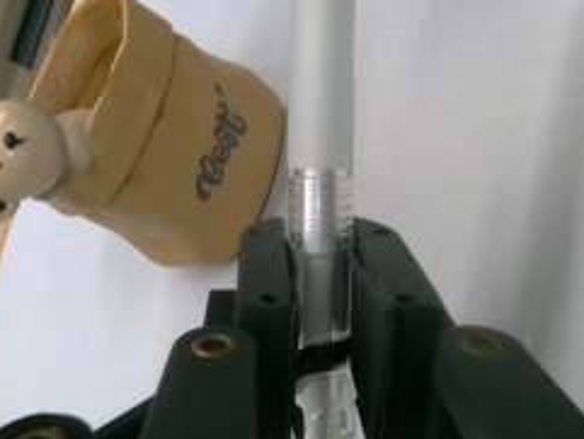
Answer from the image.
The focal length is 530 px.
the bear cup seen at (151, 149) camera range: 16.4cm
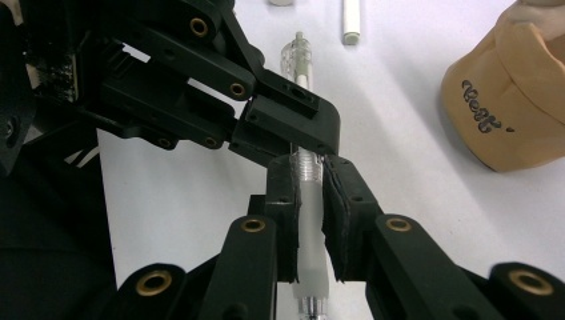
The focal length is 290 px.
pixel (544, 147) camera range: 13.9cm
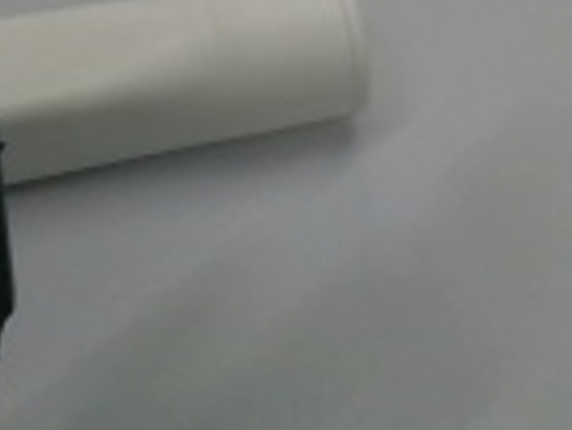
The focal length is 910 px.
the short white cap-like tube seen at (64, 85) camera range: 12.5cm
